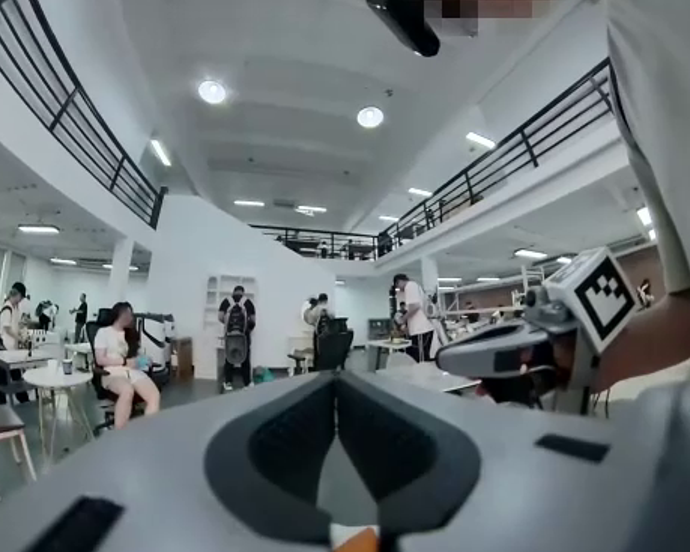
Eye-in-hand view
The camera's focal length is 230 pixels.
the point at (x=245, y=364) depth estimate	10.7 ft
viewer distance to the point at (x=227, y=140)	18.0 ft
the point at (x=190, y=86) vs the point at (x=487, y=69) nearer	the point at (x=487, y=69)
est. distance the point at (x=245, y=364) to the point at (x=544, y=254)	22.3 ft
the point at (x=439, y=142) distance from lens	17.4 ft
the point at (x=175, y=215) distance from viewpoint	13.4 ft
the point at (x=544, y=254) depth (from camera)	14.8 ft
